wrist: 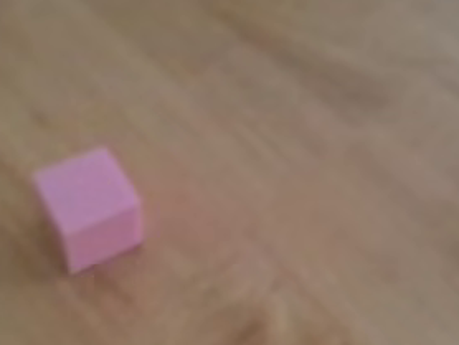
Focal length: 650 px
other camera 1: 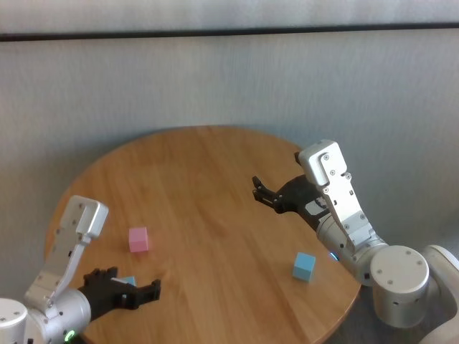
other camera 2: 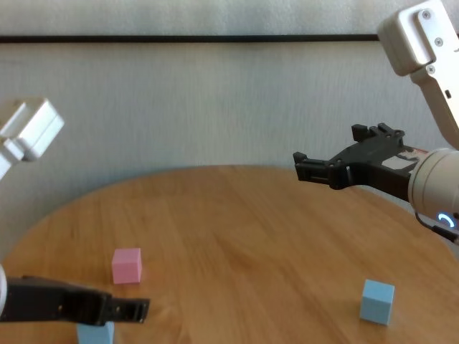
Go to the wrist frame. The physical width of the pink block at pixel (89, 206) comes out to 3 centimetres.
